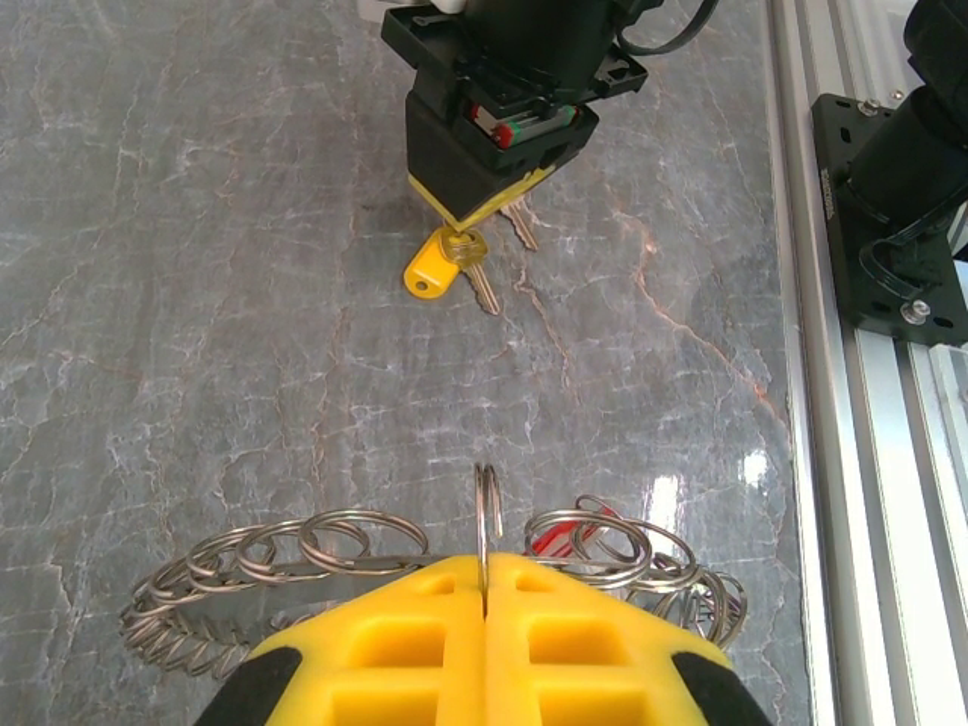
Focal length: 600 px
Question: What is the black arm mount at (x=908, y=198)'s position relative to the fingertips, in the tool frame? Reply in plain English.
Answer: 23.3 centimetres to the right, 1.3 centimetres up and 26.7 centimetres forward.

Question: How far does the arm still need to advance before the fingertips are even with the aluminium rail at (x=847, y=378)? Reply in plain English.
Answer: 20.4 centimetres forward.

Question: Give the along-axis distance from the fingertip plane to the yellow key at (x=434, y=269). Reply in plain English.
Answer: Roughly 20.8 centimetres ahead of the tips.

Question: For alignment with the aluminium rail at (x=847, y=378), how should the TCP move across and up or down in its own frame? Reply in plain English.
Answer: Move 18.7 centimetres to the right and 6.7 centimetres down.

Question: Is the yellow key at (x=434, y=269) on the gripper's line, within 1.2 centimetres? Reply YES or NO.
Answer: NO.

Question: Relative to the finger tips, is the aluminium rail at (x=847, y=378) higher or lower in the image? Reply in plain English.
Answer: The aluminium rail at (x=847, y=378) is higher in the image.

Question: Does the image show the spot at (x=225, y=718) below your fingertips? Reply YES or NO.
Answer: YES.

